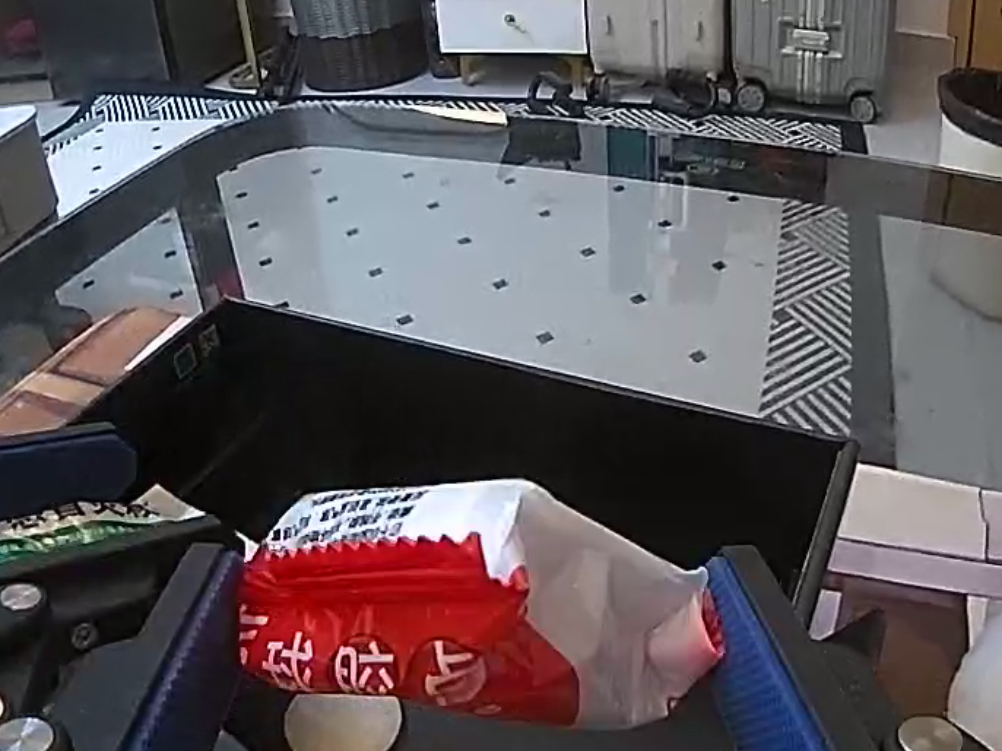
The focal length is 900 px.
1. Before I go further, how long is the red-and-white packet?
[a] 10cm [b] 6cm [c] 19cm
b
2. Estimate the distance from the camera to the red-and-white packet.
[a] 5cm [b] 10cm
b
